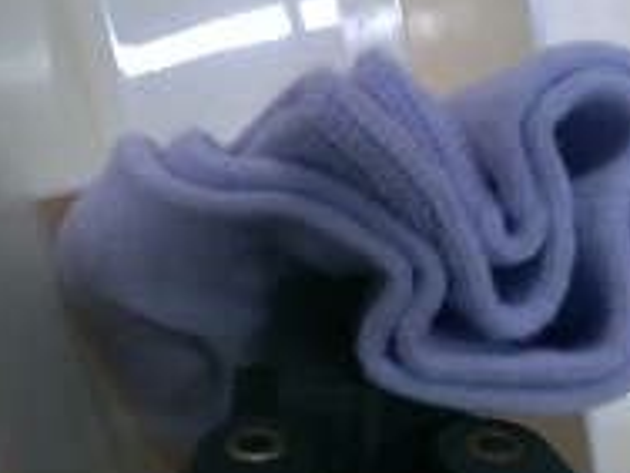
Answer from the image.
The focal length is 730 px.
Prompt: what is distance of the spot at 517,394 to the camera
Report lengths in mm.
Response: ~80mm.

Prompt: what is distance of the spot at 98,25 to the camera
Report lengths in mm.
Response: ~119mm.

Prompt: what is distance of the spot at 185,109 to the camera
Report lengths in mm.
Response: ~123mm.

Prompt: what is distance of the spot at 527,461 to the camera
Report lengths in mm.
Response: ~71mm.

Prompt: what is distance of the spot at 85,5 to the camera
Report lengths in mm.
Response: ~119mm.

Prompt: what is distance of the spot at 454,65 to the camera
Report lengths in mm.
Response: ~129mm.

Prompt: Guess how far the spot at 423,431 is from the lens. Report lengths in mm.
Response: ~79mm.

